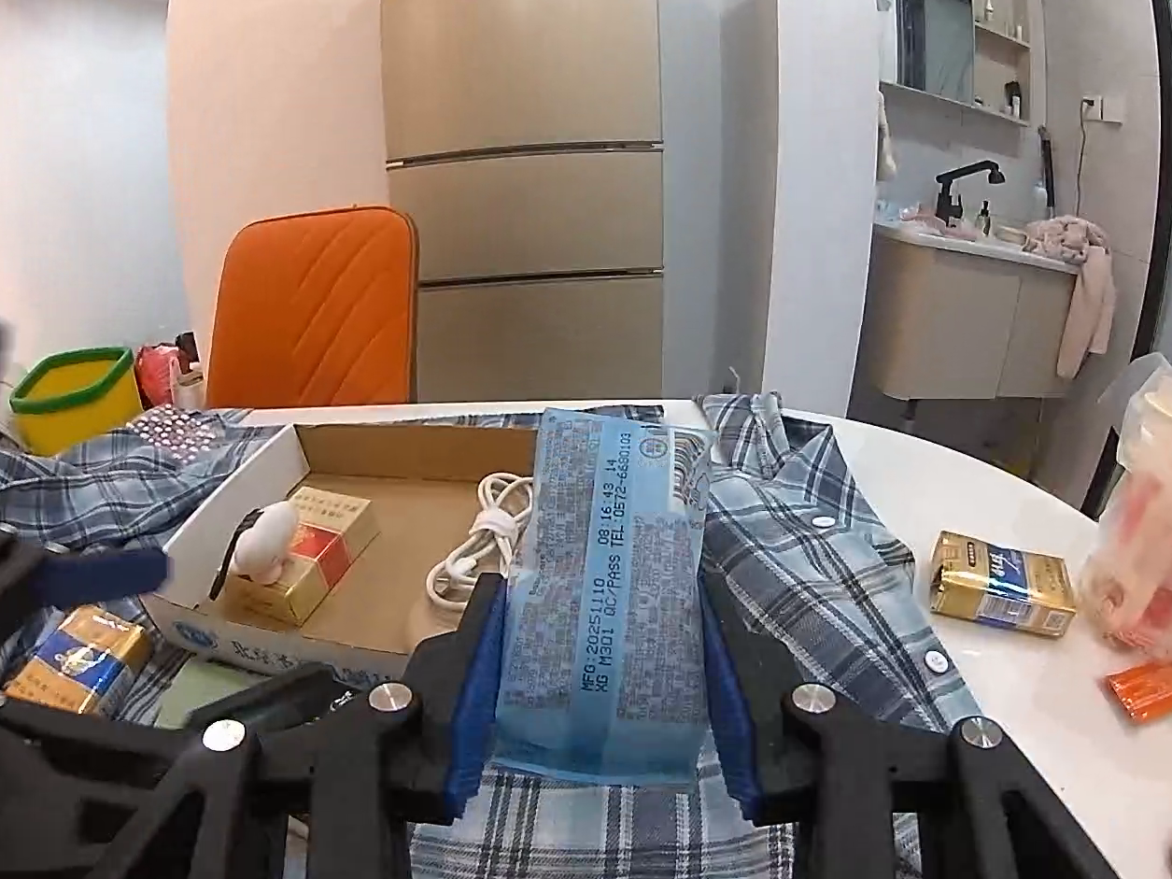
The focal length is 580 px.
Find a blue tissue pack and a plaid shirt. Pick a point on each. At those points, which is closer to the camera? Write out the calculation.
Blue tissue pack: pixel (612, 604), depth: about 9.9 cm
Plaid shirt: pixel (798, 530), depth: about 28.5 cm
Compare the depths: 9.9 < 28.5
Answer: blue tissue pack
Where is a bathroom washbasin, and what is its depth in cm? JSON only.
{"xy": [967, 315], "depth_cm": 119.9}
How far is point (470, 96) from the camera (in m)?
0.894
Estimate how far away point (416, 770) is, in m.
0.064
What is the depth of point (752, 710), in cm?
7.3
